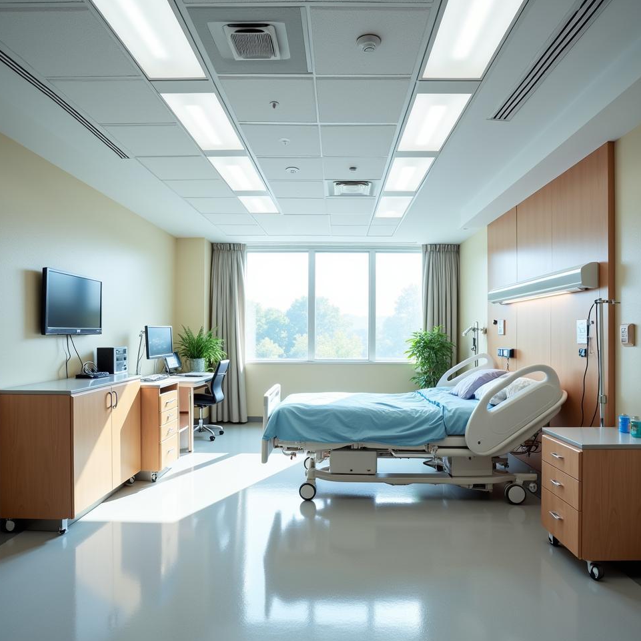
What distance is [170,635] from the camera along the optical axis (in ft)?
7.27

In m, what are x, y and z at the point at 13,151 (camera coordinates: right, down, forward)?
(-2.26, -1.25, 3.65)

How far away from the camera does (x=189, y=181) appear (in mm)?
4658

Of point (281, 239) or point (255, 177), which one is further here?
point (281, 239)

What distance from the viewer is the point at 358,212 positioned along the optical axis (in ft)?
18.9

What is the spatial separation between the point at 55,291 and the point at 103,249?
3.73ft

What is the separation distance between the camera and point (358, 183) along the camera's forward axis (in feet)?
15.6

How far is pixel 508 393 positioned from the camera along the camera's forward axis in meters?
4.16

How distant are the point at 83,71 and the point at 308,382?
18.6 feet

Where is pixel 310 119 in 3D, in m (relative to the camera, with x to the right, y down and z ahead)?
(-0.07, -1.39, 3.42)

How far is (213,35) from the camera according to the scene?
8.10 ft

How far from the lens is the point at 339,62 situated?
2.70 m

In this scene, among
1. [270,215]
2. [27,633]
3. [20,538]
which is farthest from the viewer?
[270,215]

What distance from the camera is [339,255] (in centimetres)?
795

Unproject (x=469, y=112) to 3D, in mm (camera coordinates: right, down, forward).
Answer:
(984, -1370, 3259)

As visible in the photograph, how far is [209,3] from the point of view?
2241 mm

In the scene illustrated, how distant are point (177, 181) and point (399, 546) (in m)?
3.66

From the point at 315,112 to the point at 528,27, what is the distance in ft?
4.57

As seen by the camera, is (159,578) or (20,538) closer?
(159,578)

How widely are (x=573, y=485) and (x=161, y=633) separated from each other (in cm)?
233

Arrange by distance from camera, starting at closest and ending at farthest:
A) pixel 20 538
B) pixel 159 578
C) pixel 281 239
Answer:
1. pixel 159 578
2. pixel 20 538
3. pixel 281 239

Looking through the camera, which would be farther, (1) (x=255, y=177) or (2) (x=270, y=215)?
(2) (x=270, y=215)

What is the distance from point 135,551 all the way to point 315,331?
5.09 meters
